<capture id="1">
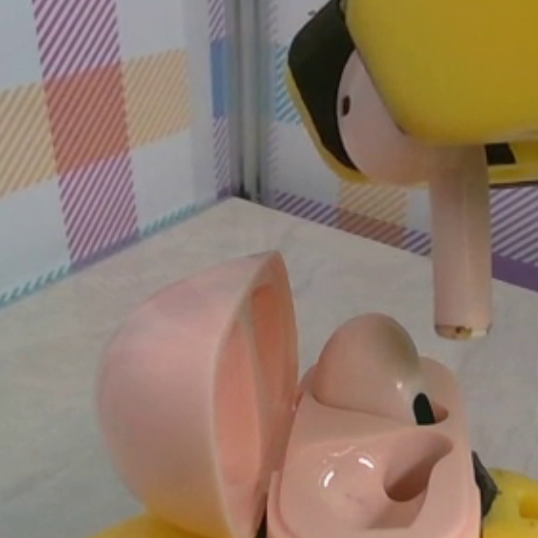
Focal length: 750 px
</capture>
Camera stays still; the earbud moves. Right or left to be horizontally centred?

left

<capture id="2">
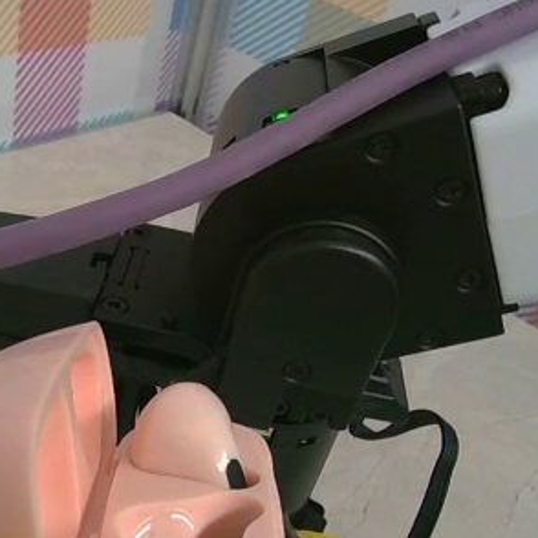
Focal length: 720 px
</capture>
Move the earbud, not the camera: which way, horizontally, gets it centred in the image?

right

